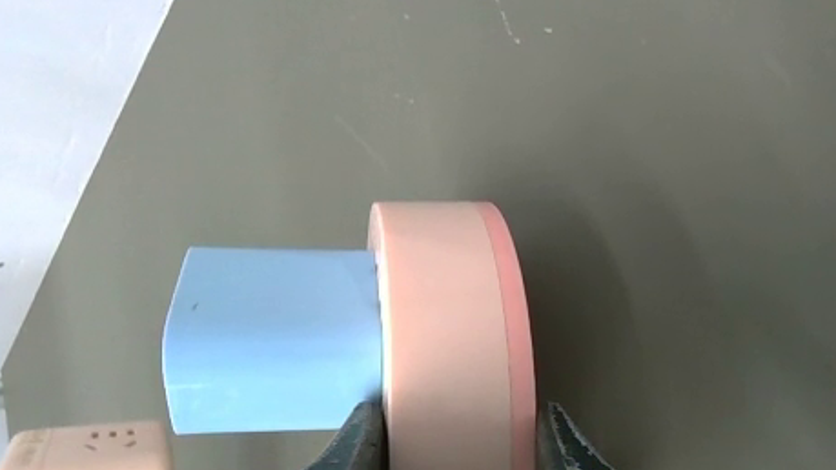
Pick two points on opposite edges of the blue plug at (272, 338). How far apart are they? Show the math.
Actual size ≈ 4.1 cm
Edge pixels: (272, 250), (272, 430)
Size in pixels = 430 − 250 = 180 px
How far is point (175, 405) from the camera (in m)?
0.146
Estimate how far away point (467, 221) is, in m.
0.155
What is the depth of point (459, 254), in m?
0.146
